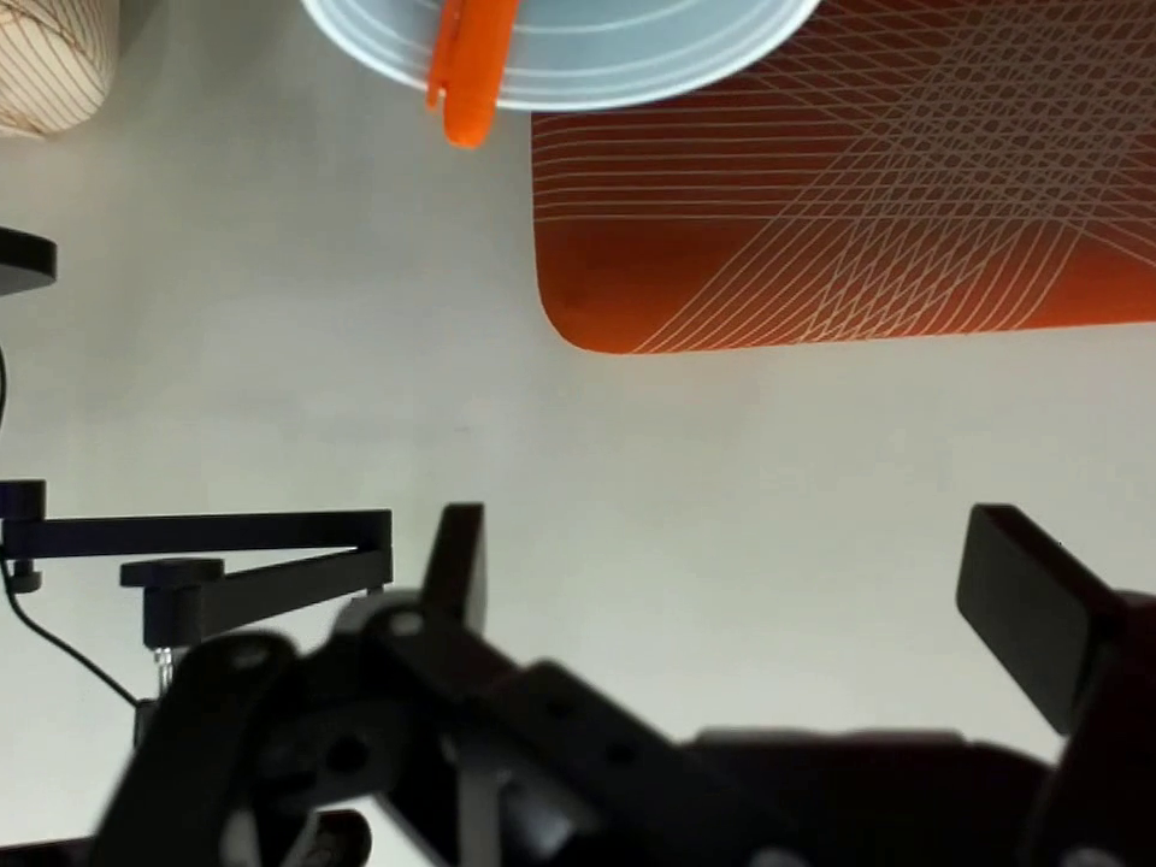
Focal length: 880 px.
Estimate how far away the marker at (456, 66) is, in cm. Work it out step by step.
Physical span ≈ 1.5 cm
Edges: (430, 61), (502, 76)
Apparent span = √((502 - 430)² + (76 - 61)²) = 74 px
Depth = focal length × physical span / apparent span = 880 × 1.5 / 74 = 17.8 cm
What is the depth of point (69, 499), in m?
1.18
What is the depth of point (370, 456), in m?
1.06
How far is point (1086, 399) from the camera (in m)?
0.86
